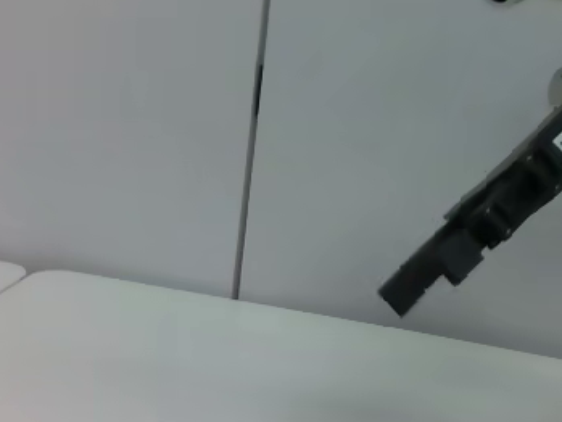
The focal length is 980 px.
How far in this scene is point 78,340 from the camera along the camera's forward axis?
2.415 ft

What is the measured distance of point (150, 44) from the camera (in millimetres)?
833

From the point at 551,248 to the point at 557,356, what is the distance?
0.305ft

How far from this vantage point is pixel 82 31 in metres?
0.840

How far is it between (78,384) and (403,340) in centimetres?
28.0

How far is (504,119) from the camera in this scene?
31.47 inches

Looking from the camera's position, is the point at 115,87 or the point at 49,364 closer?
the point at 49,364

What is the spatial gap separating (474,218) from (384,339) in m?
0.318

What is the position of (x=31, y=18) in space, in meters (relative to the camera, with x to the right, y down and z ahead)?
(-0.215, -0.166, 0.845)

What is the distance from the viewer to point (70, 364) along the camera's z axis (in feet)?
2.274

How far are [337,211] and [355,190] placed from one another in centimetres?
2.4

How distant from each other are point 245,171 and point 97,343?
20.3 cm

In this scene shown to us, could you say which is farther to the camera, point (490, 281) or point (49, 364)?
point (490, 281)

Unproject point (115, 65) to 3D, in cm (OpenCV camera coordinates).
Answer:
(-14.3, -12.6, 84.2)

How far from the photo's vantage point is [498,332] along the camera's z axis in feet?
2.749

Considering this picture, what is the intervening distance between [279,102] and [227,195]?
94 millimetres

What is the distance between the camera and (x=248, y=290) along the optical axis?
86.7cm

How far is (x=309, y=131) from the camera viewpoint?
827 mm

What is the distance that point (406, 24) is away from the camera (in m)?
0.794

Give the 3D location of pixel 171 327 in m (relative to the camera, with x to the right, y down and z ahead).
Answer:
(-0.087, 0.093, 0.782)

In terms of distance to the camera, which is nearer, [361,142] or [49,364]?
[49,364]
